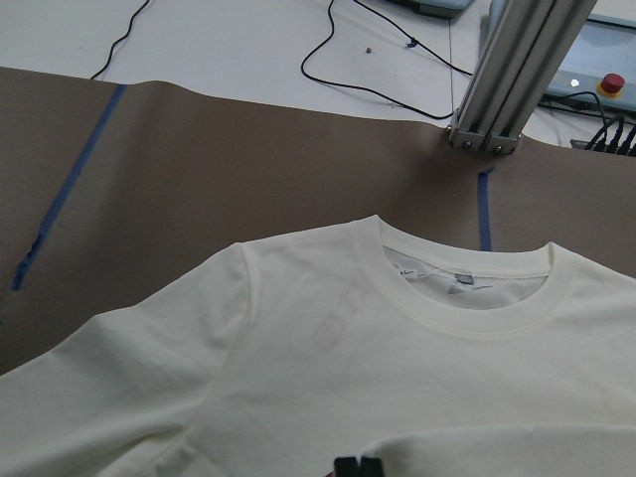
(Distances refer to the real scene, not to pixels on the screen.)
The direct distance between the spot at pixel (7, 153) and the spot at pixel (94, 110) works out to 9.4 centimetres.
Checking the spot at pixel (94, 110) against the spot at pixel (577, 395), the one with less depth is the spot at pixel (577, 395).
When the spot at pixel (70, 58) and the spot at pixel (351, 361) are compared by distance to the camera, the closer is the spot at pixel (351, 361).
